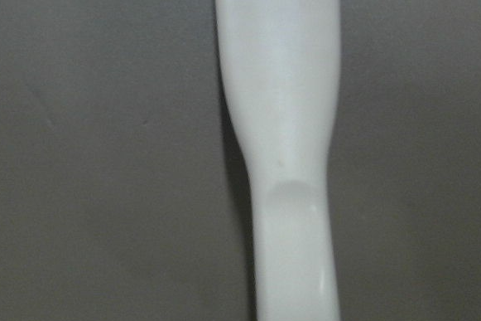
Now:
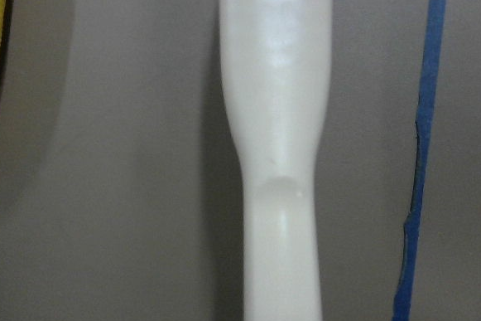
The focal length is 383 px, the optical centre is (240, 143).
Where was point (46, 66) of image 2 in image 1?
out of view
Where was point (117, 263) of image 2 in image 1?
out of view
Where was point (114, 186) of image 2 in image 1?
out of view
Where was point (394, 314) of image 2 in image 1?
out of view
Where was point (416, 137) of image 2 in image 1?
out of view
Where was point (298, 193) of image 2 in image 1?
moved
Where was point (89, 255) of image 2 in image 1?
out of view
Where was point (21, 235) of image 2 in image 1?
out of view
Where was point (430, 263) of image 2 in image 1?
out of view
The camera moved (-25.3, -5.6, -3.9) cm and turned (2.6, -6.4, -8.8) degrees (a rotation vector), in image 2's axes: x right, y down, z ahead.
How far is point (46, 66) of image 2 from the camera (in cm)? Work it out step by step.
Match in image 1: out of view, so can't triangulate
Estimated depth: about 28.0 cm
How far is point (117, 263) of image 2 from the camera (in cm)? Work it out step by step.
Match in image 1: out of view, so can't triangulate
Estimated depth: about 27.0 cm
